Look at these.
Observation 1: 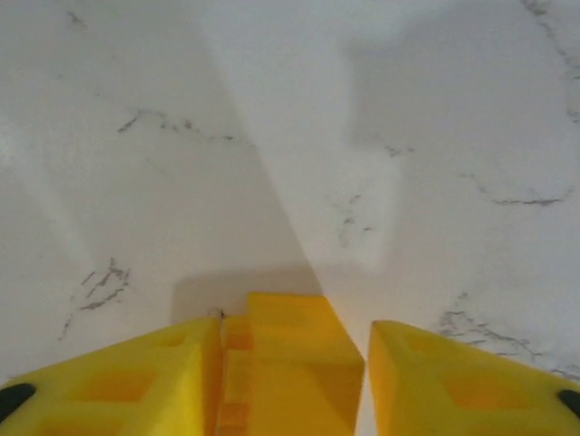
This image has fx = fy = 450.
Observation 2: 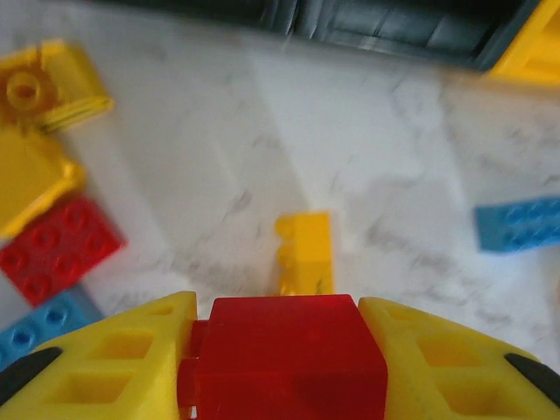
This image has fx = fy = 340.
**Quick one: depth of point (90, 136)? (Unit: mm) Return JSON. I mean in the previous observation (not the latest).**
{"answer_mm": 93}

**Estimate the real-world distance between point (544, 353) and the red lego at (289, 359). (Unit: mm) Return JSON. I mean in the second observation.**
{"answer_mm": 266}

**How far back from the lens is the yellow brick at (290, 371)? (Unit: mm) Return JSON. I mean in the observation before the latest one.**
{"answer_mm": 79}

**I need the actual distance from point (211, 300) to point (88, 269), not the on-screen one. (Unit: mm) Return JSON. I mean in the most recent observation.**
{"answer_mm": 66}

